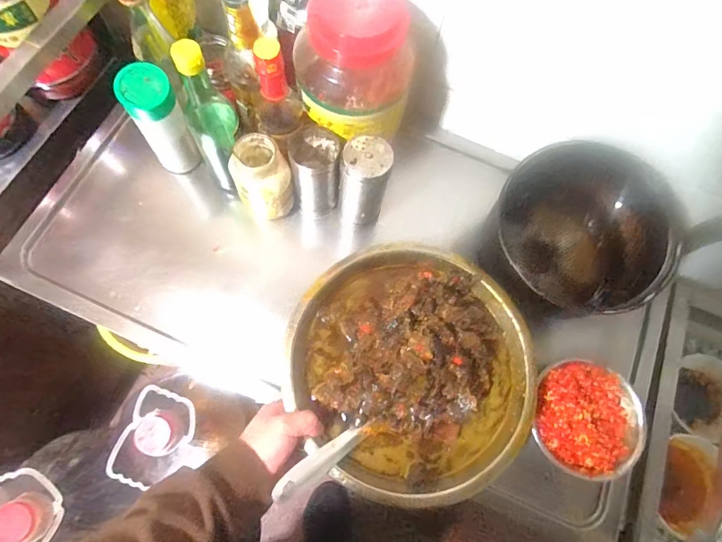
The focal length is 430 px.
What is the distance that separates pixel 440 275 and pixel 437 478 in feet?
0.81

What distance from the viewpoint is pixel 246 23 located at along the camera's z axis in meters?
0.47

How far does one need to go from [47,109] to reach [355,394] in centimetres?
63.2

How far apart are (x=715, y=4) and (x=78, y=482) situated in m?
1.45

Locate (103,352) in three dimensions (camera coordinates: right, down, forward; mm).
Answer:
(-617, 194, 1033)

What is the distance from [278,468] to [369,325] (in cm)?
18.9

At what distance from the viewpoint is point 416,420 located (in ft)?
1.61

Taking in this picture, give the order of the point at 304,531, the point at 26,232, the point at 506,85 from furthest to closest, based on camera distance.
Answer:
the point at 304,531 → the point at 506,85 → the point at 26,232

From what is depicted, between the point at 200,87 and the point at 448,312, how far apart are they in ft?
1.25

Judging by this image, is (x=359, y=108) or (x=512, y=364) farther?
(x=512, y=364)

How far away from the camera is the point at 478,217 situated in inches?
25.99

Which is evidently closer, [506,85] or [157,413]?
[157,413]

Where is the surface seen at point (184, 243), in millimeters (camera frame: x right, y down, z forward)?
(-347, -54, 848)

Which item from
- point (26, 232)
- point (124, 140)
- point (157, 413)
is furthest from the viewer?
point (157, 413)

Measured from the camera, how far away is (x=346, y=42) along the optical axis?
0.47 metres

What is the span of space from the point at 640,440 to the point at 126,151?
2.842 ft

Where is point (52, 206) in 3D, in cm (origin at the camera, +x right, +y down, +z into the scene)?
(-44.5, -9.3, 62.1)

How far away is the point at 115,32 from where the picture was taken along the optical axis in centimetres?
65.2

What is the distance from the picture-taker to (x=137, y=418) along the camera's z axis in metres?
0.83

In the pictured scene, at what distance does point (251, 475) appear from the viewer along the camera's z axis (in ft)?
1.39

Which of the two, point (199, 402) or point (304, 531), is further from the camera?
point (304, 531)

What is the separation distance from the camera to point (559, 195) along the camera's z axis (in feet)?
2.22

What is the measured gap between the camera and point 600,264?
65.4 cm
